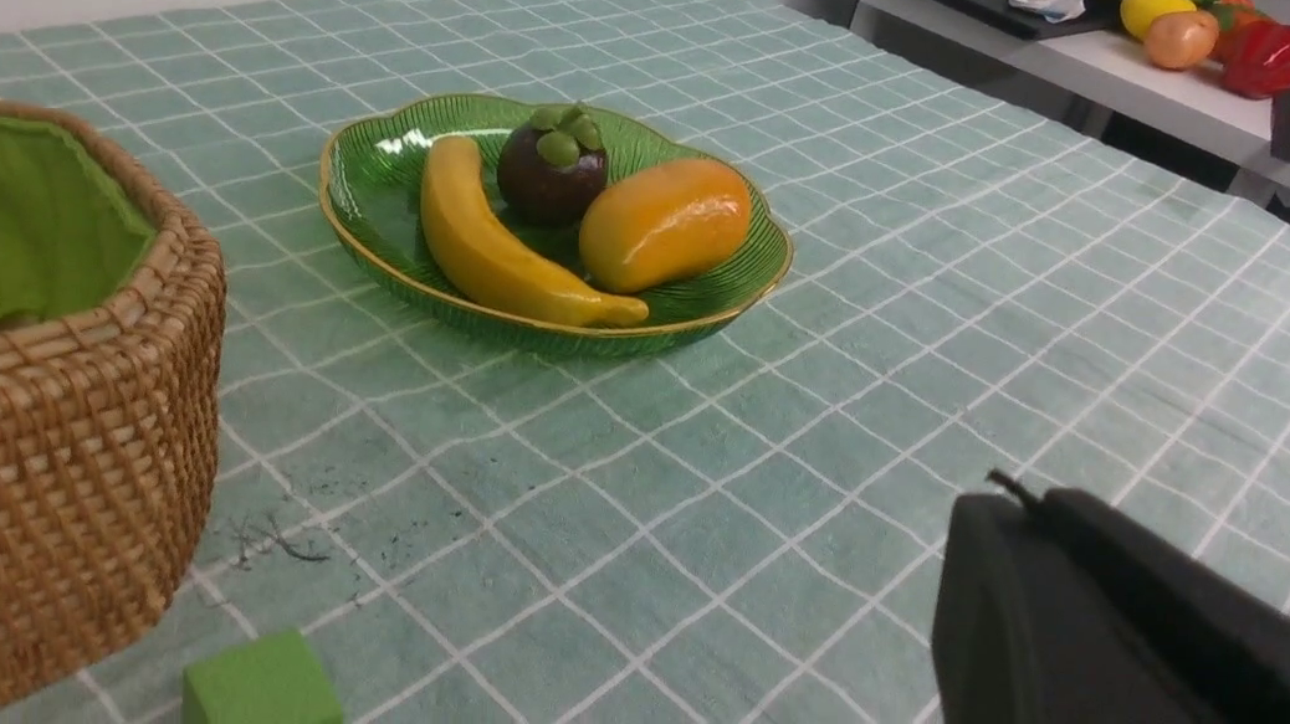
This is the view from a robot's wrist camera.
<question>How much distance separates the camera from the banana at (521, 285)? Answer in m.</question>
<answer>Somewhere near 0.543m.</answer>
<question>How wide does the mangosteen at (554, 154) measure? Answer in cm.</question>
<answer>Something like 6.2cm.</answer>
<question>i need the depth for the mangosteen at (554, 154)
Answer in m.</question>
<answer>The mangosteen at (554, 154) sits about 0.619m away.</answer>
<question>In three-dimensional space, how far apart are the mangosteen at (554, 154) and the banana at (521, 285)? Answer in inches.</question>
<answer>Just about 4.2in.</answer>
